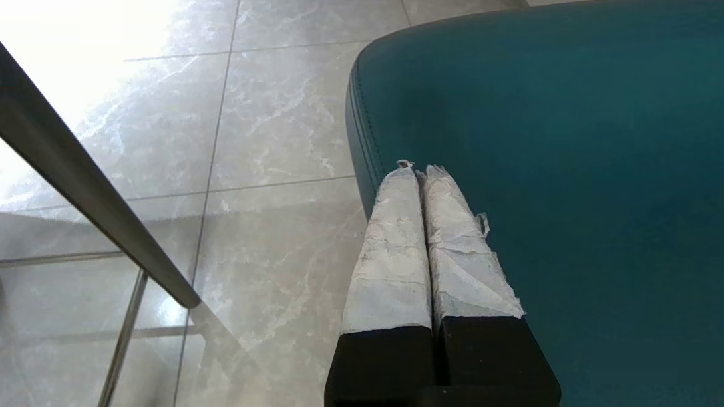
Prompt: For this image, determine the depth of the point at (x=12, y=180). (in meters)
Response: Along the camera's viewing axis, the point at (x=12, y=180) is 1.057 m out.

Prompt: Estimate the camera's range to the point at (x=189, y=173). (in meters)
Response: Along the camera's viewing axis, the point at (x=189, y=173) is 1.055 m out.

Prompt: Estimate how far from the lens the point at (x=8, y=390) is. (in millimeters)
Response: From where the picture was taken, the point at (x=8, y=390) is about 741 mm away.

